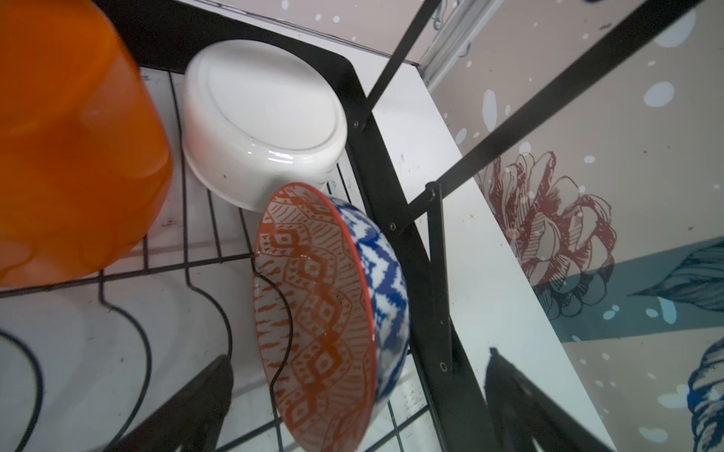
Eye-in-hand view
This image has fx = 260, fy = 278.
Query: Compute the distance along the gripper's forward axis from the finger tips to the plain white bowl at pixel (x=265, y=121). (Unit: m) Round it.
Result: 0.10 m
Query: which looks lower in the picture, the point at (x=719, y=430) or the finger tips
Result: the point at (x=719, y=430)
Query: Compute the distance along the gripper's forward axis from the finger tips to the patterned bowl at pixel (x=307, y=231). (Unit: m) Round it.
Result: 0.08 m
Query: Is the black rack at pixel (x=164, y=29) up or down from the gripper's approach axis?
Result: up
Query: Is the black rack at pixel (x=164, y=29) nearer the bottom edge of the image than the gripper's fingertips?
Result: no
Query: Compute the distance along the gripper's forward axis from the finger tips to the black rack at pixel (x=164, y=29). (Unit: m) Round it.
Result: 0.16 m
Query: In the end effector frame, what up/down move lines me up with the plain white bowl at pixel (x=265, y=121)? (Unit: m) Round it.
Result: 0.07 m up
